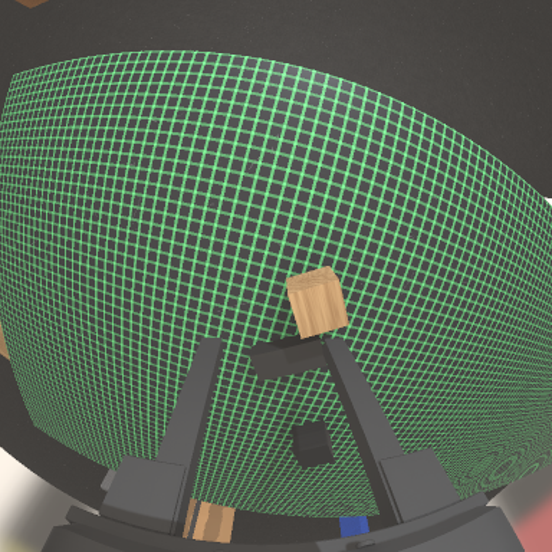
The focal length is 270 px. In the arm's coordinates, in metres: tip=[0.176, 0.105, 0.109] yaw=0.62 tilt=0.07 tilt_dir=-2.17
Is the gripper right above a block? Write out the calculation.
Block: pixel (286, 357)
Spot straight below the gripper: (274, 314)
Error right in the image ≈ 0.011 m
Error up in the image ≈ -0.029 m
Image right, in the arm's axes = (cos(yaw), sin(yaw)) = (cos(0.62), sin(0.62)) = (0.814, 0.581)
Image up, in the arm's axes = (-sin(yaw), cos(yaw)) = (-0.581, 0.814)
Move = error right * image right + error up * image up = 0.011 * (0.814, 0.581) + (-0.029) * (-0.581, 0.814) = (0.026, -0.017) m
New position = tip + move = (0.176, 0.105) + (0.026, -0.017) = (0.202, 0.088) m
Length of the move = sqrt(0.026^2 + (-0.017)^2) = 0.031 m
Lined up (within 0.02 m)? 0.031 >= 0.02, so no
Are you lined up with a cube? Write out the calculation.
Cube: pixel (316, 302)
Spot straight below the gripper: (274, 314)
Error right in the image ≈ 0.027 m
Error up in the image ≈ 0.025 m
Image right, in the arm's axes = (cos(yaw), sin(yaw)) = (cos(0.62), sin(0.62)) = (0.814, 0.581)
Image up, in the arm's axes = (-sin(yaw), cos(yaw)) = (-0.581, 0.814)
Move = error right * image right + error up * image up = 0.027 * (0.814, 0.581) + 0.025 * (-0.581, 0.814) = (0.007, 0.036) m
New position = tip + move = (0.176, 0.105) + (0.007, 0.036) = (0.183, 0.141) m
Length of the move = sqrt(0.007^2 + 0.036^2) = 0.037 m
Lined up (within 0.02 m)? 0.037 >= 0.02, so no
